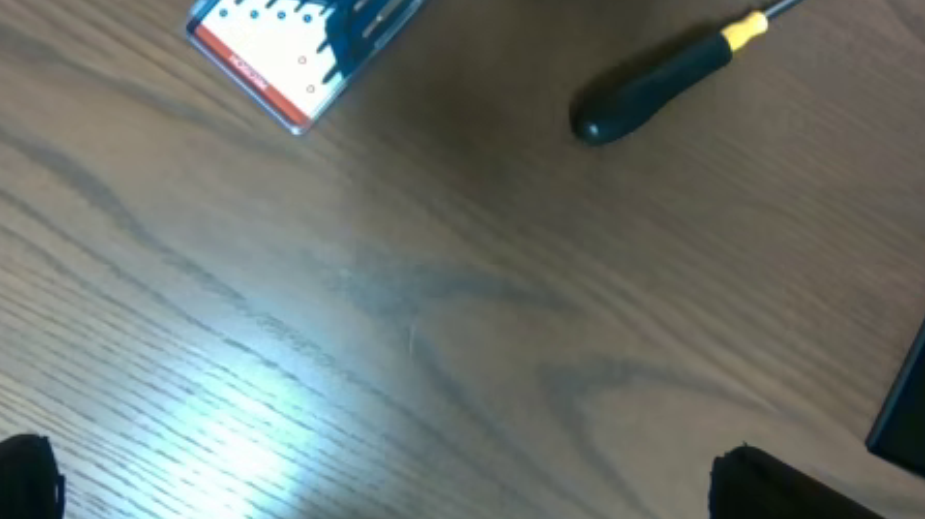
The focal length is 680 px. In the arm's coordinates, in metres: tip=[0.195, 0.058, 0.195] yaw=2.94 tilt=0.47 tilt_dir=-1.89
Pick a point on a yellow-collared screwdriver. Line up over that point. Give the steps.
Yellow-collared screwdriver: pixel (613, 112)
Spot straight below the gripper: (359, 319)
Error right in the picture: about 0.109 m
Error up in the picture: about 0.092 m
Picture right, in the arm's axes = (cos(yaw), sin(yaw)) = (cos(2.94), sin(2.94)) = (-0.980, 0.200)
Picture up, in the arm's axes = (-sin(yaw), cos(yaw)) = (-0.200, -0.980)
Move = error right * picture right + error up * picture up = 0.109 * (-0.980, 0.200) + 0.092 * (-0.200, -0.980) = (-0.125, -0.068) m
New position = tip + move = (0.195, 0.058) + (-0.125, -0.068) = (0.070, -0.010) m
Distance to move = sqrt((-0.125)^2 + (-0.068)^2) = 0.142 m
Lined up to begin with (within 0.02 m)? 0.142 >= 0.02, so no
